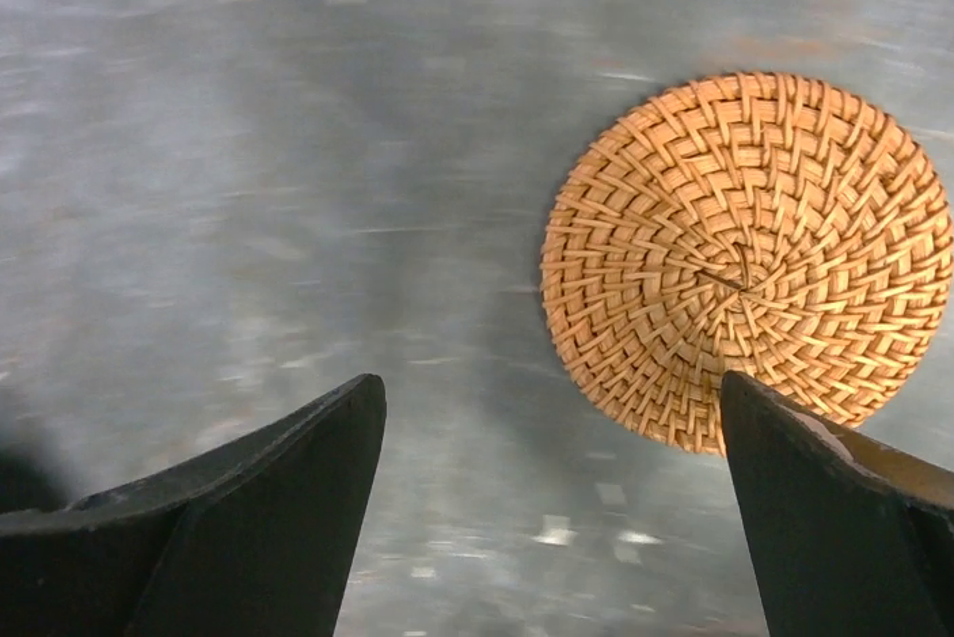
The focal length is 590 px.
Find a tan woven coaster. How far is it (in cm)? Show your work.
Position in the image: (745, 256)
Opposite edges: (543, 300), (949, 218)
Apparent size = √((949 - 543)² + (300 - 218)²) = 414 px
Real size ≈ 9.8 cm
Depth = focal length × real size / apparent size = 590 × 9.8 / 414 = 14.0 cm
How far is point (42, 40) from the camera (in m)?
0.143
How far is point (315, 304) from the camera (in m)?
0.159
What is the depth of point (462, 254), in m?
0.151
